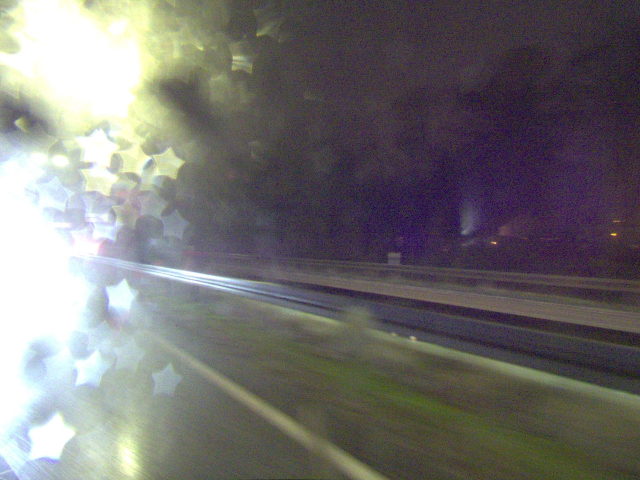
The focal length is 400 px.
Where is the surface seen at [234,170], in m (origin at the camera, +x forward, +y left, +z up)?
(45.28, 9.90, 7.77)

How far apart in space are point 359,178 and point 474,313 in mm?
21825

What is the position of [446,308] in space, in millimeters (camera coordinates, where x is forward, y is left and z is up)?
(9924, -3031, -1614)

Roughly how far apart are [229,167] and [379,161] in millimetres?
22798

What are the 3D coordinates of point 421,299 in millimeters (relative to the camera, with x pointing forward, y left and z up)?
(11728, -2873, -1669)

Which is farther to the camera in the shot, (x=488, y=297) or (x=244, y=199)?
(x=244, y=199)

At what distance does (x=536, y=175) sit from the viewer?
2751cm

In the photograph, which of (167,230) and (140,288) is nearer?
(140,288)

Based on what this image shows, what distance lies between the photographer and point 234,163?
148 feet

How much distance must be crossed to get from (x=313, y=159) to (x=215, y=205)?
150 ft

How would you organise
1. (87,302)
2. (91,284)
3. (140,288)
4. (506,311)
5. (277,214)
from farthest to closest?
(277,214) → (91,284) → (140,288) → (506,311) → (87,302)

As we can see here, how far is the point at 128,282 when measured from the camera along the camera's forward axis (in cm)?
1245

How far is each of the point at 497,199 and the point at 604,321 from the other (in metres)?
20.5

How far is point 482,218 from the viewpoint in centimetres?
2921

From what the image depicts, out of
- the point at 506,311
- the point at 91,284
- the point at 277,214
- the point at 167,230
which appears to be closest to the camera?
the point at 506,311

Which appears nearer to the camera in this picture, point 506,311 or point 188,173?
point 506,311

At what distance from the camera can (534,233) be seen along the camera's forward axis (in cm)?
2877

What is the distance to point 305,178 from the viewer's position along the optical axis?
1096 inches

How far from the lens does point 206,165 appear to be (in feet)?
182

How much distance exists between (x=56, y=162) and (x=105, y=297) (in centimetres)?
4176

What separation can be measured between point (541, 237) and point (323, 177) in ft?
50.2

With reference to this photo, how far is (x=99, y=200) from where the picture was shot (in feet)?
62.9

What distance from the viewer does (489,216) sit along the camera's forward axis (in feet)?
88.4
